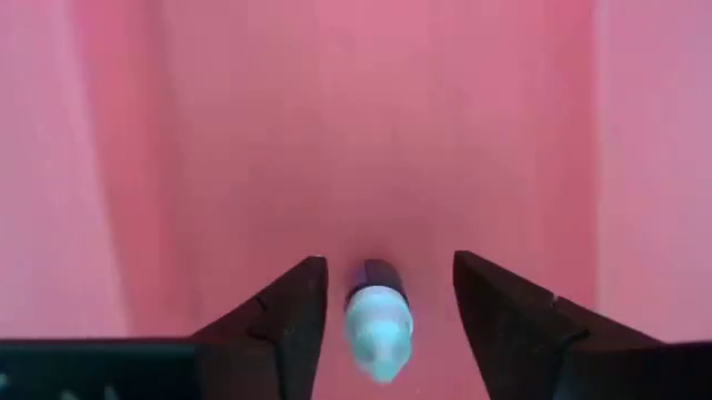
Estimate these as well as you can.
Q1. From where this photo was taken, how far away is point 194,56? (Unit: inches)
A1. 4.5 in

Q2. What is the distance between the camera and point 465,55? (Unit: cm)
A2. 11.8 cm

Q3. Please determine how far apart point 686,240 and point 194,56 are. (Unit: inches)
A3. 7.2 in

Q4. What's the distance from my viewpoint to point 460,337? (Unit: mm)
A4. 131 mm

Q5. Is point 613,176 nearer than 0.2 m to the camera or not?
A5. yes

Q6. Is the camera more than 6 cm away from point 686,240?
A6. yes

